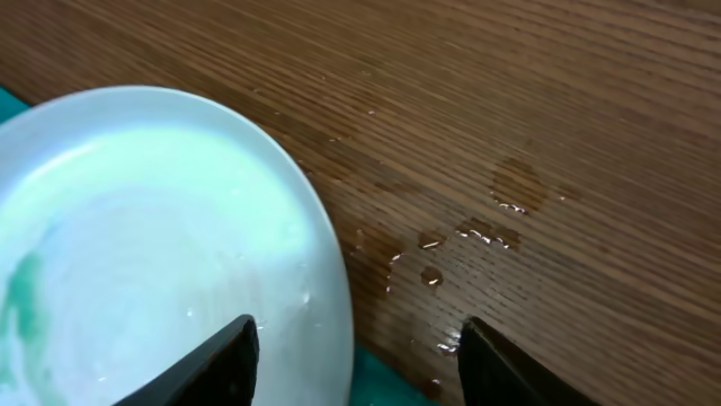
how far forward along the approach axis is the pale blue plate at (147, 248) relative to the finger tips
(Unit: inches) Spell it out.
Two inches.

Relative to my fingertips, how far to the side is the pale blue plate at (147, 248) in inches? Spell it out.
Left: four inches.

